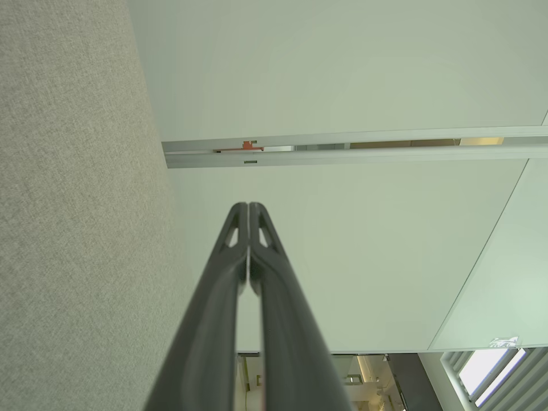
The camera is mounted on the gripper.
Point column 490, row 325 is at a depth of 1.14 metres.
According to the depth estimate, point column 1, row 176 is 0.14 metres from the camera.
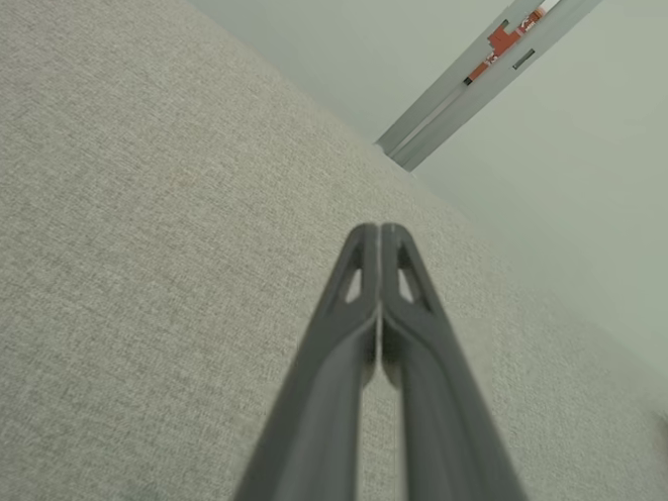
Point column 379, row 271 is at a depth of 0.09 metres.
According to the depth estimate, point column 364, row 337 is 0.08 metres from the camera.
